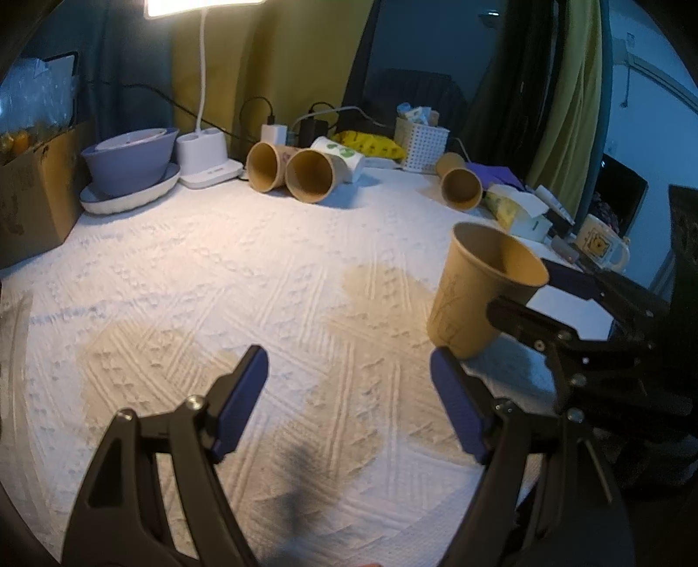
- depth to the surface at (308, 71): 0.372 metres
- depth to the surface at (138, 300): 0.167 metres
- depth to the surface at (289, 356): 0.166 metres
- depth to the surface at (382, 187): 0.449 metres
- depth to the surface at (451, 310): 0.166 metres
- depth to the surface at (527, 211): 0.358 metres
